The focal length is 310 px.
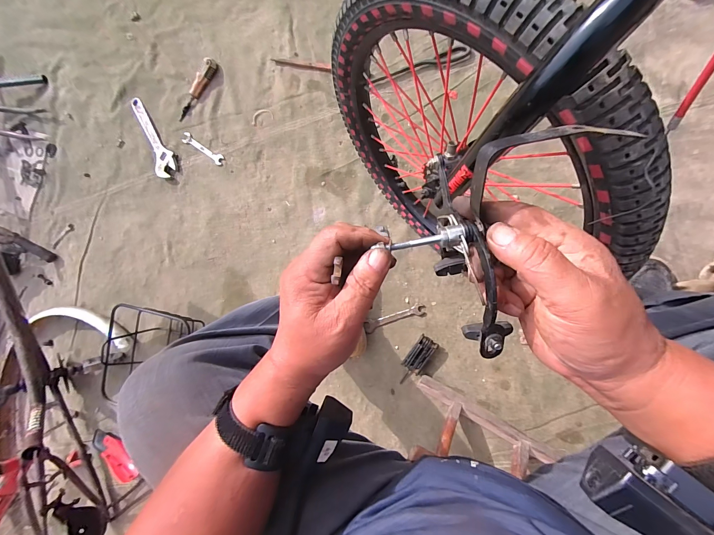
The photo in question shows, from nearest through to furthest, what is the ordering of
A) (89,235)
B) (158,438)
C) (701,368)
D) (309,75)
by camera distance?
(701,368) < (158,438) < (309,75) < (89,235)

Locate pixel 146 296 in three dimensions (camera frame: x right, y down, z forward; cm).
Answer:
(-60.8, 8.5, 89.5)

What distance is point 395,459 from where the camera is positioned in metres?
0.384

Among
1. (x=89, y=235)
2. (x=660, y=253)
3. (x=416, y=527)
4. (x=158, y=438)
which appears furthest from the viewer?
(x=89, y=235)

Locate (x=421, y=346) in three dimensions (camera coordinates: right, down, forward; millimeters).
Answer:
(144, 177, 688)

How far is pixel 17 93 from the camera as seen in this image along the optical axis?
3.029 ft

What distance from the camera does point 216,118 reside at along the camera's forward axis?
83.3 cm

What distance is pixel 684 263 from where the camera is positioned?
577 mm

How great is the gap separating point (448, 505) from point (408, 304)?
1.573 ft

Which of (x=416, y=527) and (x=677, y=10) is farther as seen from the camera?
(x=677, y=10)

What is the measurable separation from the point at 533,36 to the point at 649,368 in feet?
0.754

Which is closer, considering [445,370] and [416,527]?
[416,527]

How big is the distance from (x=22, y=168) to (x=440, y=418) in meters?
1.364

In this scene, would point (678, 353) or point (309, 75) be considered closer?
point (678, 353)

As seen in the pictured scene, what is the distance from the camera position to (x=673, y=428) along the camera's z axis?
0.559 feet

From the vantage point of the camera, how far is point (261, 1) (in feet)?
2.625

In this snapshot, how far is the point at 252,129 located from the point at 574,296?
0.847 metres

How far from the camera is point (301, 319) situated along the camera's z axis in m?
0.224

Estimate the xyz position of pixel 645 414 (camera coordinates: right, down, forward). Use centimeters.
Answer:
(16.5, 8.5, 17.7)

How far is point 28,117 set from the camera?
918 millimetres

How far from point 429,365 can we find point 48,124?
1263 mm

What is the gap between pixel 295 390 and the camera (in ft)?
0.792
